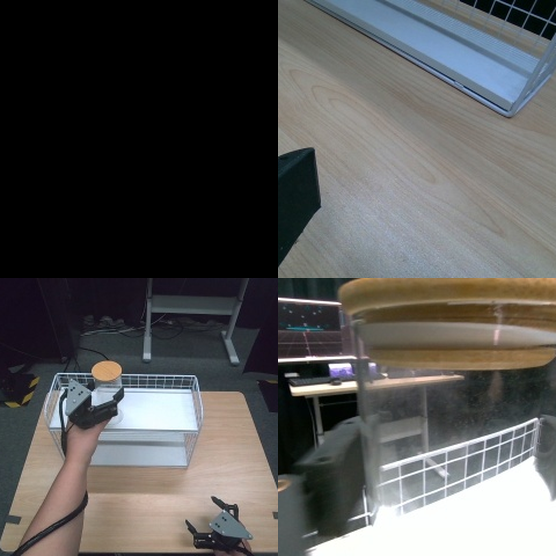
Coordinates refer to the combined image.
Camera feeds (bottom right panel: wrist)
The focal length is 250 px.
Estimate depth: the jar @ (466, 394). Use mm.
57 mm or so.
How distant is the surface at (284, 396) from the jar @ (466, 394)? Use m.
I get 1.817 m.
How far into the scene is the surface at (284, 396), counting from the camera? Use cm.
165.6 cm, roughly.
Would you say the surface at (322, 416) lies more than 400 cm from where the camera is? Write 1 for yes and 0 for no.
0
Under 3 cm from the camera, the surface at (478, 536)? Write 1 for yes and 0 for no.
0
